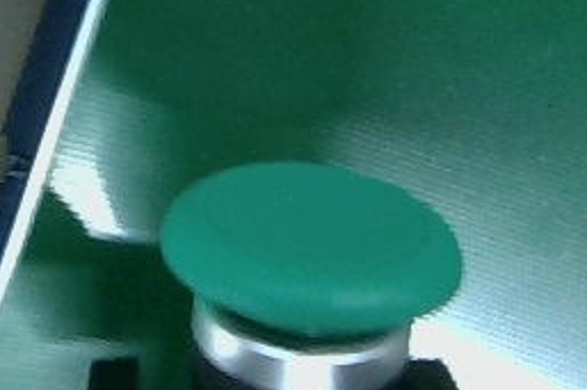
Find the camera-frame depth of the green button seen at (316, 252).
About 14.5 centimetres.

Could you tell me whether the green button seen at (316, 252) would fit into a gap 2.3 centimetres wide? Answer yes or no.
No.

